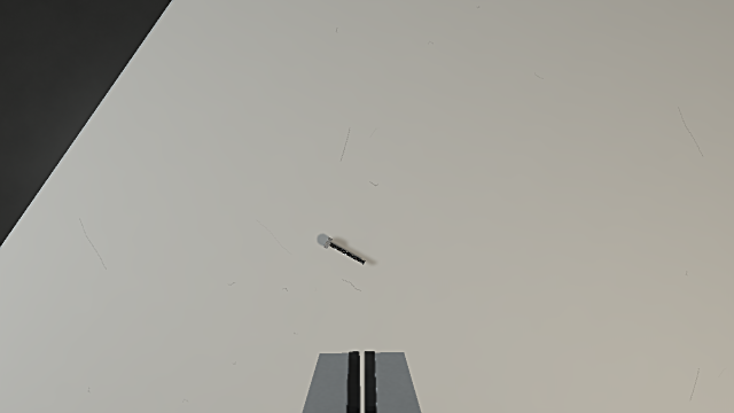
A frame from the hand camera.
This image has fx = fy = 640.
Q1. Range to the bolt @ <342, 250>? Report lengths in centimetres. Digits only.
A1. 39.8

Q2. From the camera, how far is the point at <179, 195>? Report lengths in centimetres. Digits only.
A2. 39.8

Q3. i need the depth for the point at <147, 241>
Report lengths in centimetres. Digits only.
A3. 39.8

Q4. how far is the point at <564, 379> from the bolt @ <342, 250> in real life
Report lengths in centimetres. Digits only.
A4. 16.5

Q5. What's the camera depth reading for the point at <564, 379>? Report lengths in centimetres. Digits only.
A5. 40.8

